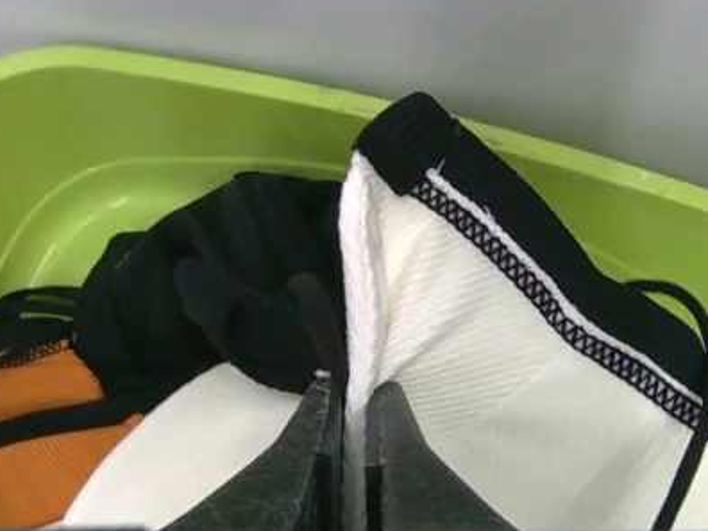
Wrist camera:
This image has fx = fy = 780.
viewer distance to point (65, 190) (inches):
12.9
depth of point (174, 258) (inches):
11.1
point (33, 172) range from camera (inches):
12.4
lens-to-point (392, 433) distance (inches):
4.4
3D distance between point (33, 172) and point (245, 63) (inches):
3.9
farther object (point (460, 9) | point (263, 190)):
point (263, 190)
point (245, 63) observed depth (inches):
11.2
